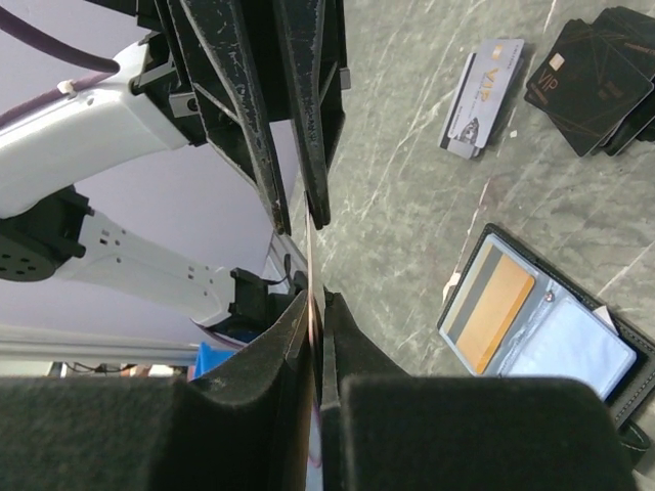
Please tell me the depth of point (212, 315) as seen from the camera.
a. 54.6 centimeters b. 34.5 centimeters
a
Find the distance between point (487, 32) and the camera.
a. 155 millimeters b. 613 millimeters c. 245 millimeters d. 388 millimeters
d
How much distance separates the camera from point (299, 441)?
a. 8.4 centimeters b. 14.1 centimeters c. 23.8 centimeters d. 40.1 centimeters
a
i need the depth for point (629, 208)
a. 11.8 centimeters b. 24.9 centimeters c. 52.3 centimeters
b
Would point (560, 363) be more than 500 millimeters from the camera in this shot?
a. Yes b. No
b
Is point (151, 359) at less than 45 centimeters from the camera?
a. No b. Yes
a
